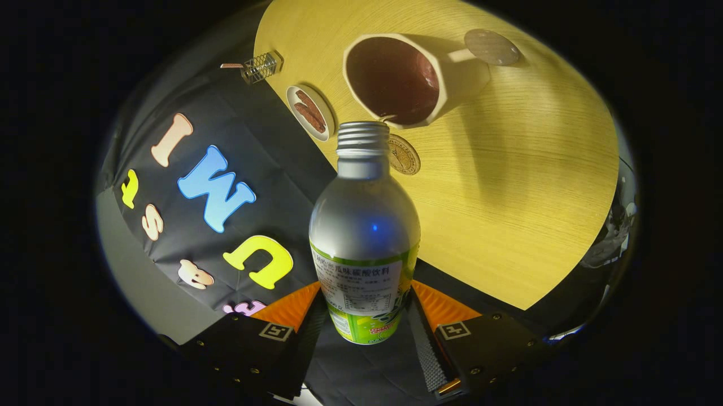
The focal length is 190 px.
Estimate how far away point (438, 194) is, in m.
0.352
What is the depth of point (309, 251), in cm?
81.8
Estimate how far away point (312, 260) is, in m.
0.834
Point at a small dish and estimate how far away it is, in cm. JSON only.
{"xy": [309, 111], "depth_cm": 40.1}
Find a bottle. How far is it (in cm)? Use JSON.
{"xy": [364, 237], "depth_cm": 8.0}
